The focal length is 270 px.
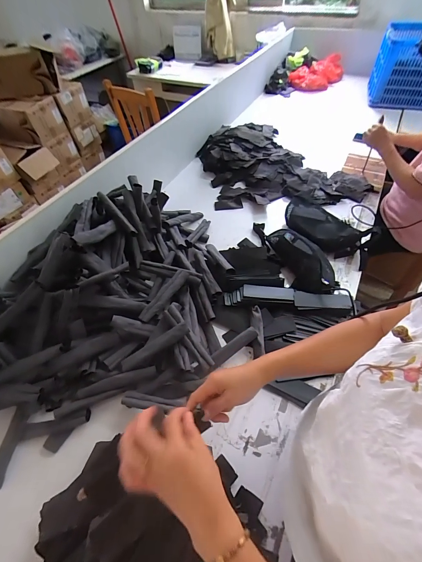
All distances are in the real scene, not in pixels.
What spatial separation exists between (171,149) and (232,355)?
3.733 ft

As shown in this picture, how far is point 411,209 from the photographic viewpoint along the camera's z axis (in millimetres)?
1001

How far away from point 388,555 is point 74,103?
2958 millimetres

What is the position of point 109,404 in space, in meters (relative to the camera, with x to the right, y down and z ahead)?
(-0.245, 0.298, 0.647)

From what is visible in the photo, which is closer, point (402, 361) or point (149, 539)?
point (402, 361)

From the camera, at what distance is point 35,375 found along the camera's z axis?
63.0cm

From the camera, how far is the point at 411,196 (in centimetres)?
103.2

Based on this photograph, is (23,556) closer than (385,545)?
No

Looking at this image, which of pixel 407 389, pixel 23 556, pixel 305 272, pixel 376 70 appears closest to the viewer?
pixel 407 389

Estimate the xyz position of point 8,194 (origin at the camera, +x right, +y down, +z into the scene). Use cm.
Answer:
(-147.1, -63.2, 194.8)

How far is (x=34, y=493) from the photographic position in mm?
545

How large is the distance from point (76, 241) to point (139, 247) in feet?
0.593

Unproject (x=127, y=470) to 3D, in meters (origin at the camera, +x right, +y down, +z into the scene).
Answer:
(-0.101, 0.231, 0.326)

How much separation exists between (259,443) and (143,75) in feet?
9.174

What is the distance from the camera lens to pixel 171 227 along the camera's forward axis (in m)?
0.972

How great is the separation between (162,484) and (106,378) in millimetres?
382

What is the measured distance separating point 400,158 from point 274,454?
1.165 metres

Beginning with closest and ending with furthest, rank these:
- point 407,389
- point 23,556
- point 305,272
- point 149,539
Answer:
point 407,389 → point 149,539 → point 23,556 → point 305,272

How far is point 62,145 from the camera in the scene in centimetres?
225.7

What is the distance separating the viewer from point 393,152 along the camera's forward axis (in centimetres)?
106.2

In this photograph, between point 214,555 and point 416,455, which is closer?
point 416,455

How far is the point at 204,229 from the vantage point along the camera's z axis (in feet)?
3.350

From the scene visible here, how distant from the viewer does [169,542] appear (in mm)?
416
